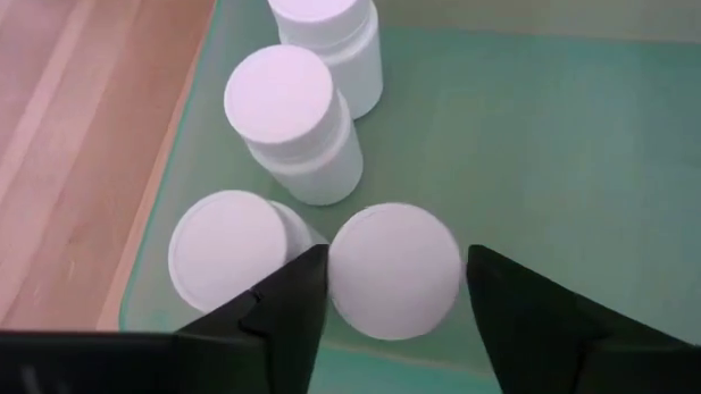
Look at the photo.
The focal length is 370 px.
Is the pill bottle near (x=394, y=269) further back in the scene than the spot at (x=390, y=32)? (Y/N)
N

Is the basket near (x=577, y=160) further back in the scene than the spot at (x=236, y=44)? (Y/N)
N

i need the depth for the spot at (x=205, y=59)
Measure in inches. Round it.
8 inches

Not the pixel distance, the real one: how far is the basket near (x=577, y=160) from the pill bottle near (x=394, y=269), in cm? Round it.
13 centimetres

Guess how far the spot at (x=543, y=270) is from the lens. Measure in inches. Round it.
6 inches

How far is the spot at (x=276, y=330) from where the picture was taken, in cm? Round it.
6 centimetres

